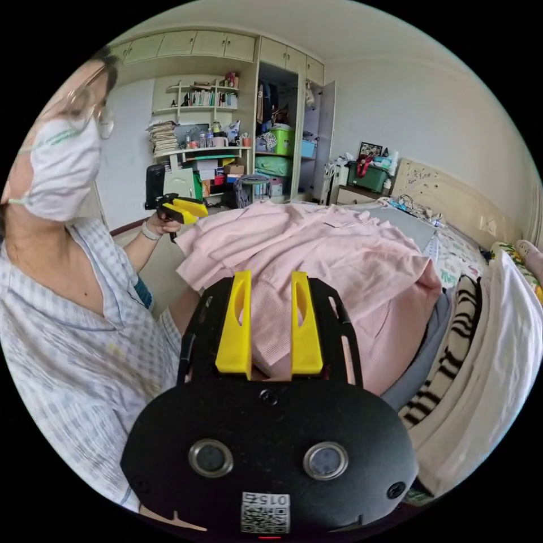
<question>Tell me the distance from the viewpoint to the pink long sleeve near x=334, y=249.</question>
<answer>Approximately 11.5 in</answer>
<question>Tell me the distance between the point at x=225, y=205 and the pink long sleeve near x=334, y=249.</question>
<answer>Approximately 80.7 in</answer>
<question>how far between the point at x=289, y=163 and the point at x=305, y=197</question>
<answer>Approximately 25.3 in</answer>
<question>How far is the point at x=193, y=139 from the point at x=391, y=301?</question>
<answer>Approximately 82.6 in</answer>
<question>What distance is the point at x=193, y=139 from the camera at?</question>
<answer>Approximately 49.2 in</answer>
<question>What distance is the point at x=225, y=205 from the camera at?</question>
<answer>Approximately 78.3 in</answer>
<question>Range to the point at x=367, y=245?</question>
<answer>Approximately 11.9 in</answer>
